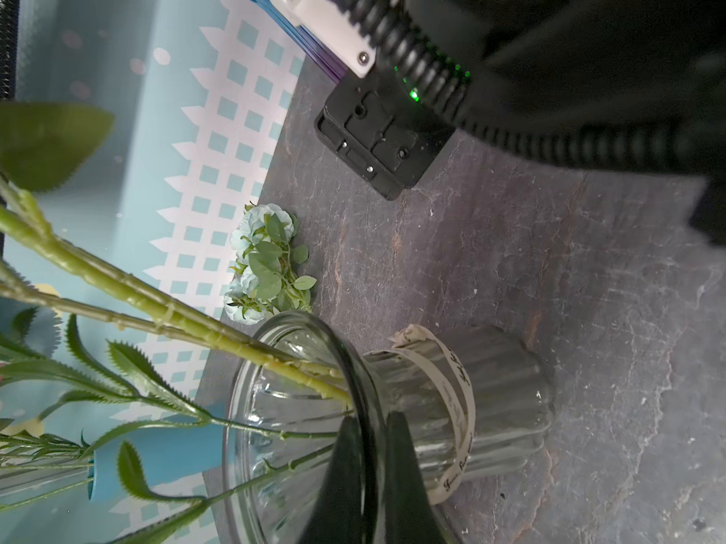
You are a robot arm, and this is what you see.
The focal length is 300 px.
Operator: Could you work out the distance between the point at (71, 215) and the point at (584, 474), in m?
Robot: 0.736 m.
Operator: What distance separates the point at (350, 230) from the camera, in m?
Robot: 0.419 m.
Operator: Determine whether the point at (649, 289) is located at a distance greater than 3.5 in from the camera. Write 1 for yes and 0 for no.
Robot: 1
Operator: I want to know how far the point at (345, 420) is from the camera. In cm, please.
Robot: 9.1 cm.
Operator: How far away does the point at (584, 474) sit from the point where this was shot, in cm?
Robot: 22.2 cm.
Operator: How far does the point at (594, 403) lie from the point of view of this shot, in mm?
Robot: 220 mm.
